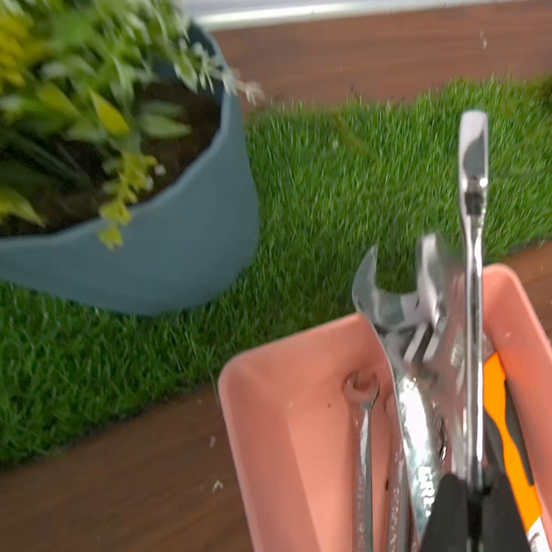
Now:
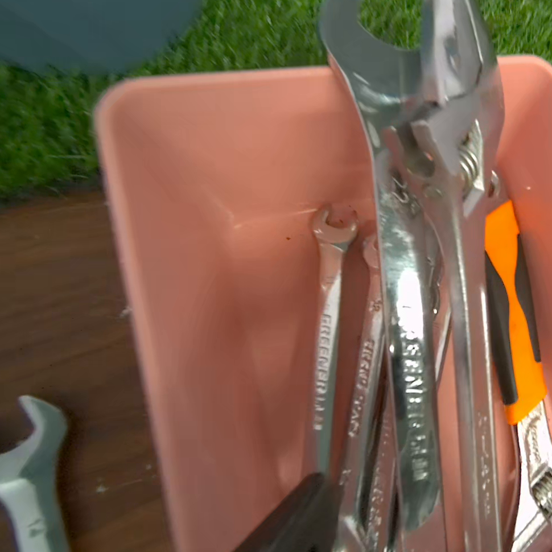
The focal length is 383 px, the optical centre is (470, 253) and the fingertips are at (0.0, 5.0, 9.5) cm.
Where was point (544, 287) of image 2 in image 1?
[529, 420]
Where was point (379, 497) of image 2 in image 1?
out of view
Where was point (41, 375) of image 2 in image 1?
[158, 548]
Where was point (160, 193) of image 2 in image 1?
[249, 415]
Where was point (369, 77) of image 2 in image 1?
[384, 316]
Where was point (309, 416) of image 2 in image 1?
out of view
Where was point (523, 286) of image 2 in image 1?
[512, 423]
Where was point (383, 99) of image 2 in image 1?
[393, 327]
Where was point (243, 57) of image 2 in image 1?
[290, 273]
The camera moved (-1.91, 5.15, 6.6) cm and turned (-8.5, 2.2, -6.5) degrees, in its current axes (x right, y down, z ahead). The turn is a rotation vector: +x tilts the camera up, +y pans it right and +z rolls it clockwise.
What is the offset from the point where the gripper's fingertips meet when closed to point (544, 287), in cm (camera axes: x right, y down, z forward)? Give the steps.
Same point in image 1: (529, 420)
Lens distortion: small, but non-square pixels can throw off triangulation
Depth ≈ 20.1 cm
Right of the camera = (x - centre x) · depth / focal length = (544 - 470) · 20.1 / 383 = 3.9 cm
Down from the camera = (y - centre y) · depth / focal length = (287 - 253) · 20.1 / 383 = 1.8 cm
Offset = (right, down, depth) - fingertips = (3.9, 1.8, 20.1) - (0.0, 5.0, 9.5) = (3.9, -3.2, 10.6) cm
If I closed now, would that point be between the fingertips? no
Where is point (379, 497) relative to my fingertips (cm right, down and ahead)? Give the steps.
Same point in image 1: out of view, so can't triangulate
Depth ≈ 15.8 cm
Right of the camera ≈ -3.8 cm
Down from the camera ≈ 9.4 cm
Offset = (right, down, depth) - fingertips = (-3.8, 9.4, 15.8) - (0.0, 5.0, 9.5) = (-3.8, 4.4, 6.3) cm
If I closed now, would that point be between the fingertips? no
